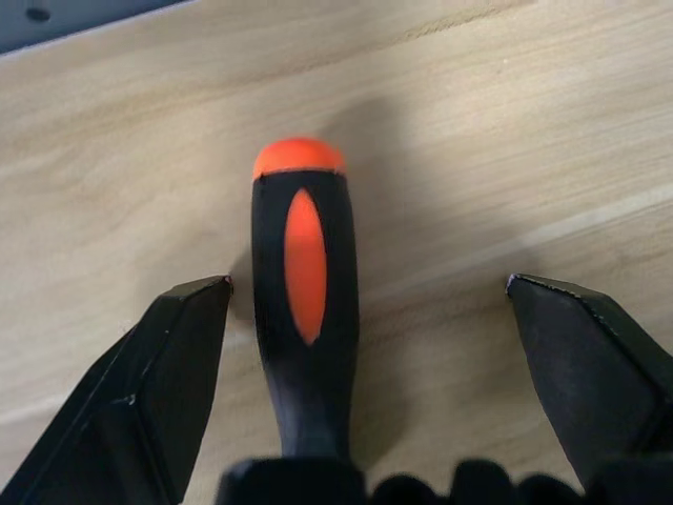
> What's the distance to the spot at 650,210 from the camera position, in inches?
Depth: 4.4 in.
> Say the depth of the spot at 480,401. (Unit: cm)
10.2 cm.
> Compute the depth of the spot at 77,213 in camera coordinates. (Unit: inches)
The depth is 4.5 in.
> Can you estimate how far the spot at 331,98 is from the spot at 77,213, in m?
0.078 m
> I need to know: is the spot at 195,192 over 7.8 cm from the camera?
yes
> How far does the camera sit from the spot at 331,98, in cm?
That's 11.9 cm.
